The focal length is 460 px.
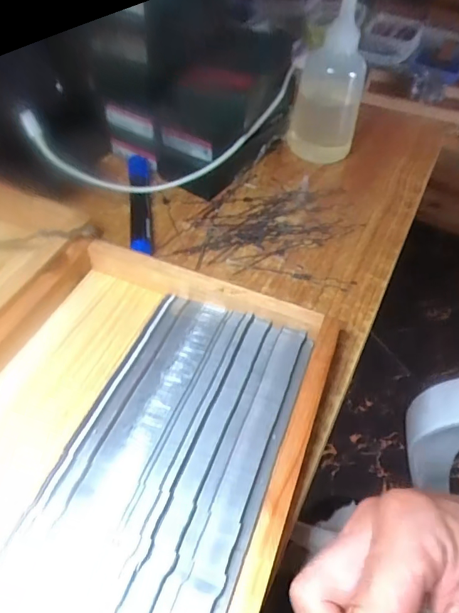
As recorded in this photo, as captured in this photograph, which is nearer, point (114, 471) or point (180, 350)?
point (114, 471)

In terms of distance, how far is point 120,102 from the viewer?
42.4cm

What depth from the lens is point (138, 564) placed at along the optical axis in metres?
0.213

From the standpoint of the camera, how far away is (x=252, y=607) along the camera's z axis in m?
0.201

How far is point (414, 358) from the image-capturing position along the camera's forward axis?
1.269m

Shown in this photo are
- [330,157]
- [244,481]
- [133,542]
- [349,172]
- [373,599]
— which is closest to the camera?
[373,599]

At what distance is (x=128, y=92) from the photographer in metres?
0.415

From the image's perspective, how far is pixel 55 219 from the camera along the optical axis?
35.4 cm

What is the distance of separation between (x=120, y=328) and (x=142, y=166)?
0.200 metres

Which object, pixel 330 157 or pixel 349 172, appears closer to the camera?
pixel 349 172

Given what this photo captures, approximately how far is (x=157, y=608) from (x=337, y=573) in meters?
0.081

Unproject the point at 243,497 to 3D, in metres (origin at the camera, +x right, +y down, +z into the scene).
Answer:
(0.007, 0.098, 0.238)

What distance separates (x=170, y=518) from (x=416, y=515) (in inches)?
4.47

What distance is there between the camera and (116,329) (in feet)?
1.032

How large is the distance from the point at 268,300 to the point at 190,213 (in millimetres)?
135

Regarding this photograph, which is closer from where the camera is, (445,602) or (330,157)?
(445,602)

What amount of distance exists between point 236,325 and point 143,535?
0.141 metres

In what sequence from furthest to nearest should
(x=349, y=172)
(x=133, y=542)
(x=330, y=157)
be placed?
1. (x=330, y=157)
2. (x=349, y=172)
3. (x=133, y=542)

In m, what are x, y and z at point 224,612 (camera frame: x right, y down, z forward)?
(-0.002, 0.134, 0.204)

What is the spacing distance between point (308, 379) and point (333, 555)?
96mm

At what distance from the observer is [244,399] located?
0.277 meters

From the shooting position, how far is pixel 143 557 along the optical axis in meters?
0.215

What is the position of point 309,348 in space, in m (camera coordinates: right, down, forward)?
(0.054, 0.028, 0.313)
